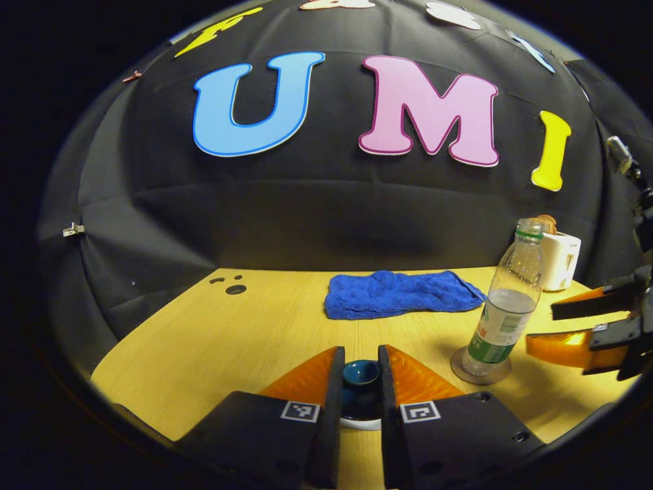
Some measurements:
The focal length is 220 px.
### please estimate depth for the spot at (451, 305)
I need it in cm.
36.7 cm

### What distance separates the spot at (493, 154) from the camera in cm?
38.4 cm

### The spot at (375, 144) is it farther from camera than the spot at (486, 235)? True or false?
False

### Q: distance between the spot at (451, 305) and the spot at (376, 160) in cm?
37.8 cm

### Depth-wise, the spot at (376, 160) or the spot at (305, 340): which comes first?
The spot at (305, 340)

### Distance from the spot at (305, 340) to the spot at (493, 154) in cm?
62.7 cm

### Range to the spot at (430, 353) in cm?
26.4 cm

